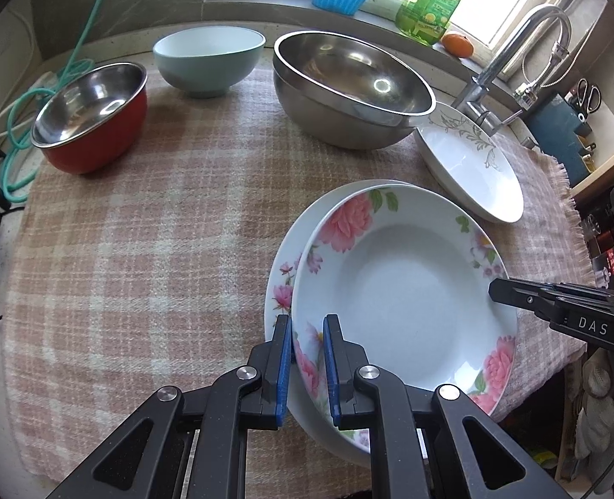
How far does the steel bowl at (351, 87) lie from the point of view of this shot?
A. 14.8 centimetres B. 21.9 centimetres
B. 21.9 centimetres

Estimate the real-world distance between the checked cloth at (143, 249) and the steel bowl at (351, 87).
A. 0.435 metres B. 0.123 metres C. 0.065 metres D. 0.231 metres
D. 0.231 metres

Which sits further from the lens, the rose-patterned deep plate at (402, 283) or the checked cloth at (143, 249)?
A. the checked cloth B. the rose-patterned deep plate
B. the rose-patterned deep plate

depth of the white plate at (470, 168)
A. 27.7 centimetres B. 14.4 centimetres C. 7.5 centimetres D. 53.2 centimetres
A. 27.7 centimetres

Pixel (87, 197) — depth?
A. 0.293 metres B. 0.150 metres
B. 0.150 metres

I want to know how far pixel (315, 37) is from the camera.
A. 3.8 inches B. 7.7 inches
B. 7.7 inches

